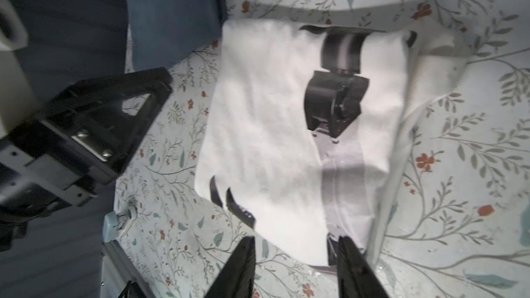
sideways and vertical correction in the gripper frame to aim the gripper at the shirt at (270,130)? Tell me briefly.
You'd move 2.6 cm to the left and 3.6 cm down.
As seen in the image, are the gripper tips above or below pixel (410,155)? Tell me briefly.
The gripper tips appear below pixel (410,155) in the image.
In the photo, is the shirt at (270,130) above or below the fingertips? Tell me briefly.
In the photo, the shirt at (270,130) is above the fingertips.
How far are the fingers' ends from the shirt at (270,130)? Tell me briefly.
16.1 cm away.
